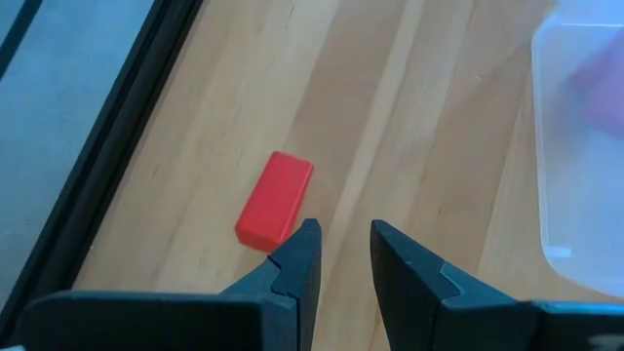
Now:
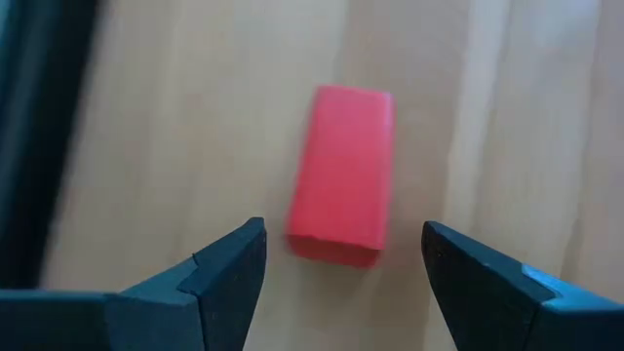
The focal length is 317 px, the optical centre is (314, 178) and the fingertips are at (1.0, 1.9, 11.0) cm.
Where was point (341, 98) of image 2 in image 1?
[284, 160]
